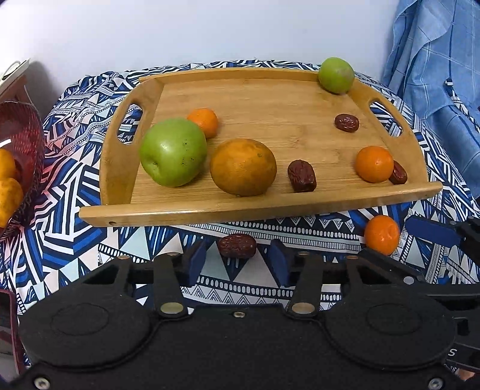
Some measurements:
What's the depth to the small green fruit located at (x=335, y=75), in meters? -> I'd say 0.28 meters.
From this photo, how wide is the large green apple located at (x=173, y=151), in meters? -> Roughly 0.06 meters.
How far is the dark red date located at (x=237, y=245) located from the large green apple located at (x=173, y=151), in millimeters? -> My estimate is 83 millimeters.
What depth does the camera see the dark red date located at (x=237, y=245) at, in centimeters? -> About 16 centimeters.
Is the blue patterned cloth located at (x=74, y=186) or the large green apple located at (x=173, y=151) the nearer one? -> The large green apple is closer.
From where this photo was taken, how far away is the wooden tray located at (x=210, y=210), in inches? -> About 6 inches from the camera.
